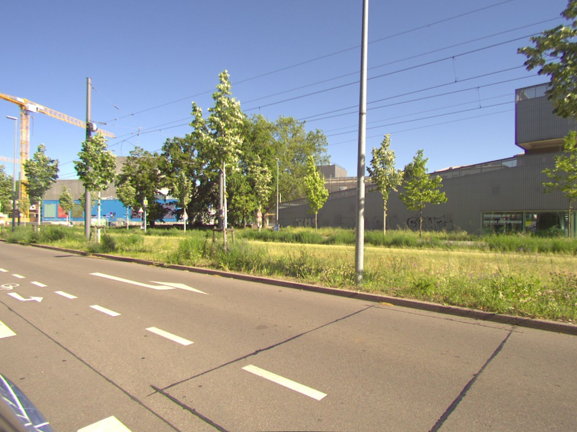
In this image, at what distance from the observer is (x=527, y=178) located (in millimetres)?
31401

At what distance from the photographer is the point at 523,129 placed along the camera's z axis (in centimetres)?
3169

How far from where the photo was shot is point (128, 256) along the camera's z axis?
13.3 m

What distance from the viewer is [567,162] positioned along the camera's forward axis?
85.2 feet

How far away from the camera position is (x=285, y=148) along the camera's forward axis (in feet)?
193

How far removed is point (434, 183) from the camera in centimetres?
3184

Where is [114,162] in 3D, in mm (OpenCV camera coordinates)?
(-9013, -2718, 18852)

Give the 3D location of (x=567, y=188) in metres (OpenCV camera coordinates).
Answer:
(20.20, -1.98, 25.54)

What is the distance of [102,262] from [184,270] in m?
4.34

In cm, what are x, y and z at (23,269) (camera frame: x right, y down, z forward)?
(-815, 161, 1130)

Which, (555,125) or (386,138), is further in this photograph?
(555,125)

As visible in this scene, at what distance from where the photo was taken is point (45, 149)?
24.9 m

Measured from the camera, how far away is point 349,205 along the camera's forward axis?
45.2m

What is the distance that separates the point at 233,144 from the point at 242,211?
40033 mm

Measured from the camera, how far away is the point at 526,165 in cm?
3141

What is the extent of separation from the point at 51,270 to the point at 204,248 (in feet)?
14.6

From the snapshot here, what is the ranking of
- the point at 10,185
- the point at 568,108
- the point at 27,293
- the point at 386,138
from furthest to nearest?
the point at 10,185
the point at 386,138
the point at 27,293
the point at 568,108

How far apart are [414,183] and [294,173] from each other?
30.9 meters

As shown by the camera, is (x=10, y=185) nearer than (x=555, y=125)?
No

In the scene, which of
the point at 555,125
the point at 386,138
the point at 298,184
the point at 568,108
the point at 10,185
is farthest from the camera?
the point at 298,184

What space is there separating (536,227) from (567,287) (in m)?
29.6

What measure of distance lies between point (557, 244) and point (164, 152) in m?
59.0

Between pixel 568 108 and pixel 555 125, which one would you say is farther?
pixel 555 125
